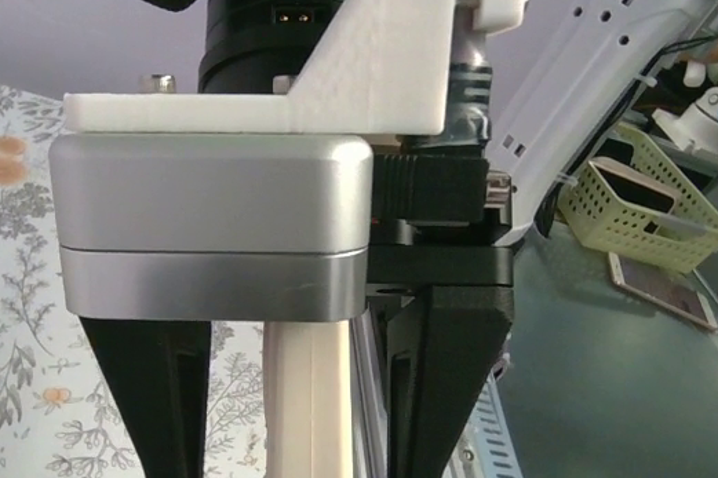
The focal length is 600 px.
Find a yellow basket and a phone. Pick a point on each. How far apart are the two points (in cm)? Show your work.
Yellow basket: pixel (609, 222), depth ≈ 78.7 cm
Phone: pixel (637, 277), depth ≈ 79.8 cm
Gap in the image plane ≈ 8.4 cm
Depth gap = 79.8 - 78.7 = 1.1 cm
Straight-line distance = √(gap in the image plane² + depth gap²) = √(8.4² + 1.1²) = 8.5 cm
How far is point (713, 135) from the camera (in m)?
1.218
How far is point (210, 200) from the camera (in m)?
0.078
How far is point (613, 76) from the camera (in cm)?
34.4
